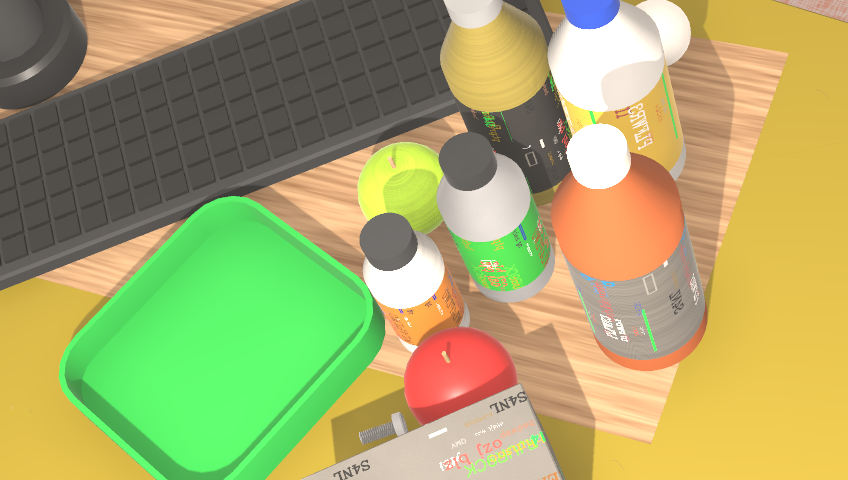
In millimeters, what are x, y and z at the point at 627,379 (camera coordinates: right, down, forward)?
(117, 80, 974)

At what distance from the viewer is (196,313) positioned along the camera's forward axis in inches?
42.03

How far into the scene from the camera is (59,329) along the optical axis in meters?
1.09

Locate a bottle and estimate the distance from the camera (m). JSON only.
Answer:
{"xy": [617, 77], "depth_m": 0.928}

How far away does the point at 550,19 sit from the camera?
1.11m

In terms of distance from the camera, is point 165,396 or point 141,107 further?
point 141,107

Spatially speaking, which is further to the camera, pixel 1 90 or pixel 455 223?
pixel 1 90

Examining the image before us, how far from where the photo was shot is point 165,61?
3.802ft

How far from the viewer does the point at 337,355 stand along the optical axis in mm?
1027

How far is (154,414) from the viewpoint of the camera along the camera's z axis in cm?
103.9

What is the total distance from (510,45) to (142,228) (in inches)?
11.99

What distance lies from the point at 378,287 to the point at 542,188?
0.452 ft

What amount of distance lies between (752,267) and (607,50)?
0.17m

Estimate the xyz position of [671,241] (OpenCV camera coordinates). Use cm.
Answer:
(12.7, 0.1, 87.2)

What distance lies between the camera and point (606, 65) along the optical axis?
925 mm

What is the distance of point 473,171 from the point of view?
91.9 centimetres

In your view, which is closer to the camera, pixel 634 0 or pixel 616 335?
pixel 616 335

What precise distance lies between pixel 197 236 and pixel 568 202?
310mm
